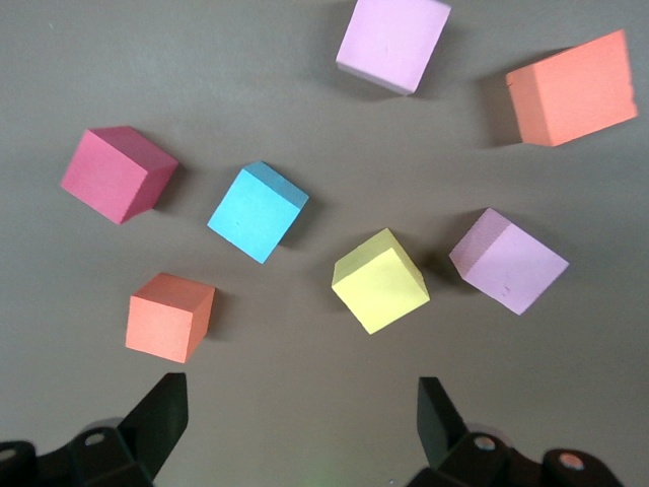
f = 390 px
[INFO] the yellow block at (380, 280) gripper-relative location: right by 5.6 cm, then up by 1.9 cm, then forward by 17.8 cm
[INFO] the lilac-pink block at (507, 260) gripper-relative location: right by 16.0 cm, then up by 3.8 cm, then forward by 16.6 cm
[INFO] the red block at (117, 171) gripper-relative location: left by 16.7 cm, then up by 11.1 cm, then forward by 17.5 cm
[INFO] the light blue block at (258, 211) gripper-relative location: left by 4.9 cm, then up by 7.8 cm, then forward by 17.4 cm
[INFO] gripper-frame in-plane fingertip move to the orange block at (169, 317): left by 14.0 cm, then down by 2.2 cm
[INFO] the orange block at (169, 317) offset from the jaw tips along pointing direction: 20.6 cm
